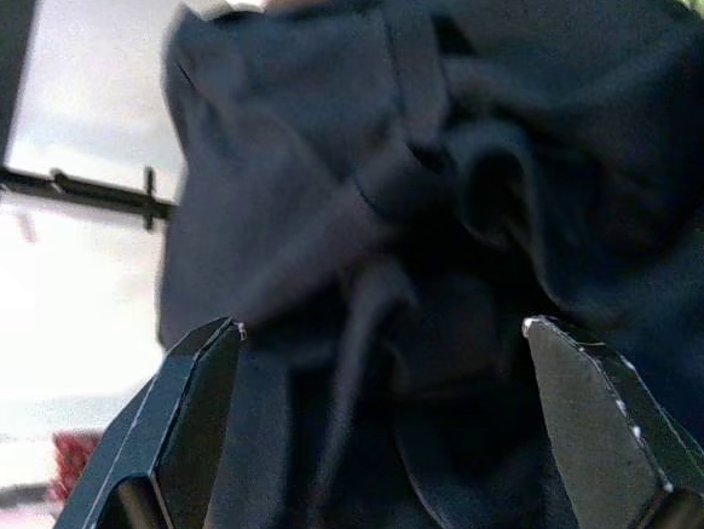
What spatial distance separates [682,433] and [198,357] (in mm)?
77

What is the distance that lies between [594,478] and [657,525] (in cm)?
1.5

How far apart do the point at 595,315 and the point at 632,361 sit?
0.012 m

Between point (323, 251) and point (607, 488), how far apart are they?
0.289 ft

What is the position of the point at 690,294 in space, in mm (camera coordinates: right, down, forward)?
(72, 6, 104)

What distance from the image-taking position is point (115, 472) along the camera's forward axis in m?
0.065

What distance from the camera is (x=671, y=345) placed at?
0.334 feet

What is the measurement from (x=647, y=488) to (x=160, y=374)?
75mm

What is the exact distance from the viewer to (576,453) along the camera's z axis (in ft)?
0.288

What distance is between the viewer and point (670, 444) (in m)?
0.069

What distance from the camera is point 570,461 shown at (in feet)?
0.295

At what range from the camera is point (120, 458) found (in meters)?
0.067

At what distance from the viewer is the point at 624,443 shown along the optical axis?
0.240ft

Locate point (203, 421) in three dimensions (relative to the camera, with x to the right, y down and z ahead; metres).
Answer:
(-0.025, 0.027, 0.083)

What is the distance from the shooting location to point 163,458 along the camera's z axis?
6.8 centimetres

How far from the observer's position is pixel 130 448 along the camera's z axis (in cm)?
6.8

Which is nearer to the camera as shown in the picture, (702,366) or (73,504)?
(73,504)

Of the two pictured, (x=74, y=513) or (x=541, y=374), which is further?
(x=541, y=374)

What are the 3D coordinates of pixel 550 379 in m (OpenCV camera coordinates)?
(0.040, 0.023, 0.099)

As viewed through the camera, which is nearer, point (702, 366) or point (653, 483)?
point (653, 483)
